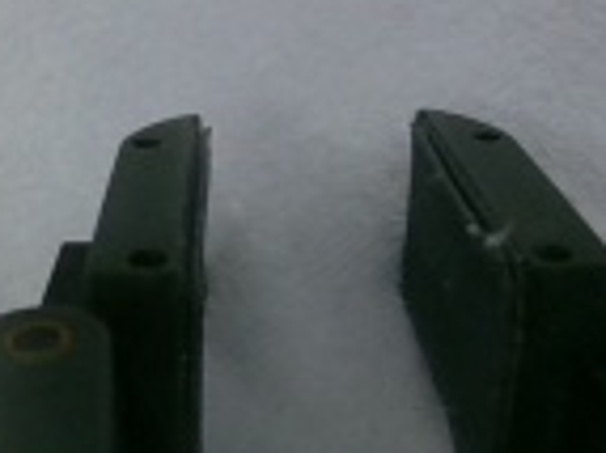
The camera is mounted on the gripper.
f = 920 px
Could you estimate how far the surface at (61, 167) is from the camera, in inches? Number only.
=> 6
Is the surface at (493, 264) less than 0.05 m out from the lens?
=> no
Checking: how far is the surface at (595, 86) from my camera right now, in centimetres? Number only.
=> 14
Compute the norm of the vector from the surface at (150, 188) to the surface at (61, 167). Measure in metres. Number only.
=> 0.07
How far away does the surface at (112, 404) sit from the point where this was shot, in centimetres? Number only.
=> 6
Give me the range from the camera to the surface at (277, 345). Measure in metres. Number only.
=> 0.14
